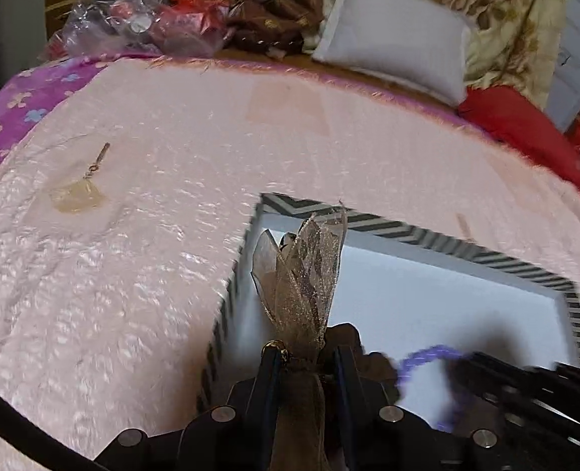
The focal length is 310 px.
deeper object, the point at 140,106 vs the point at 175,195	point at 140,106
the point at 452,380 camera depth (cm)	17.5
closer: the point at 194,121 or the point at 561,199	point at 194,121
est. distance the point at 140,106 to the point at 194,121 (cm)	8.9
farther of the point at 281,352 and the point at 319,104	point at 319,104
